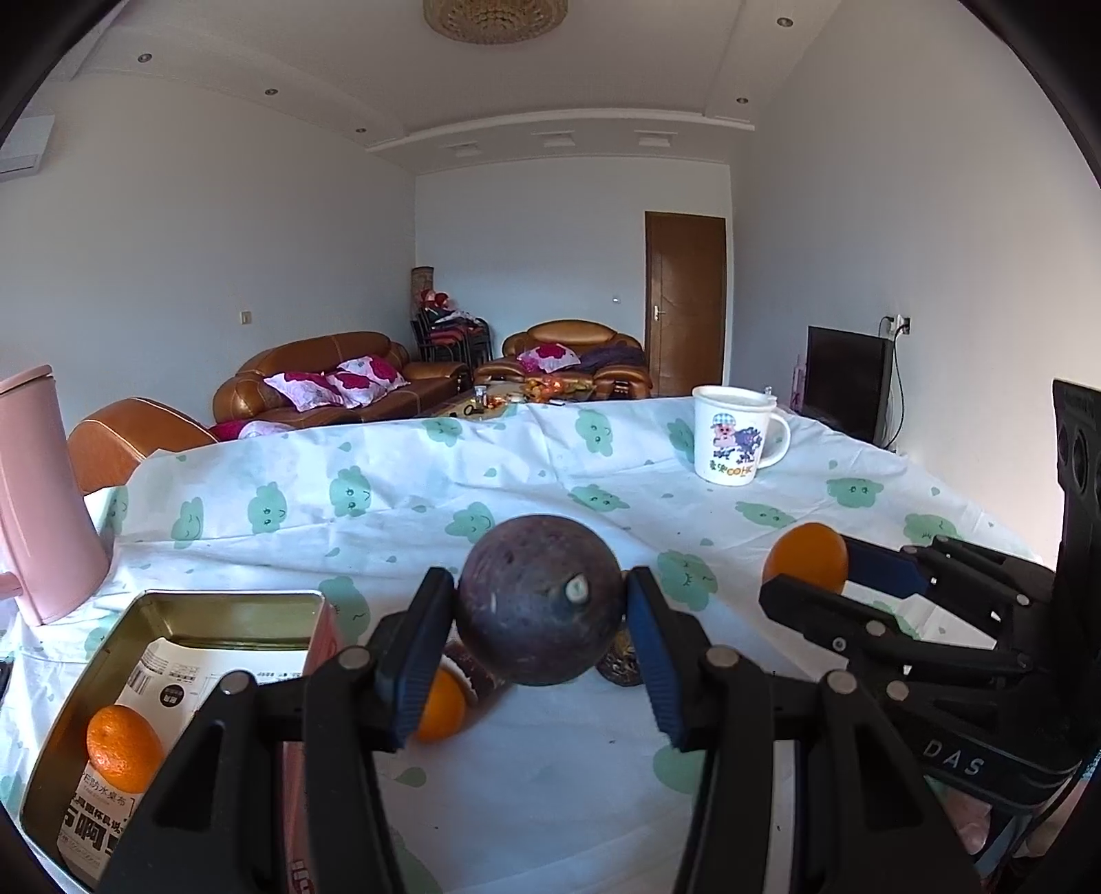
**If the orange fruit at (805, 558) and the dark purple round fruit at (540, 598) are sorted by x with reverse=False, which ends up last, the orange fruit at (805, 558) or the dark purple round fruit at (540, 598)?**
the orange fruit

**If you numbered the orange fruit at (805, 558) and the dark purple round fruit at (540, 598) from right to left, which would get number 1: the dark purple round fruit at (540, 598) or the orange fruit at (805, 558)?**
the orange fruit

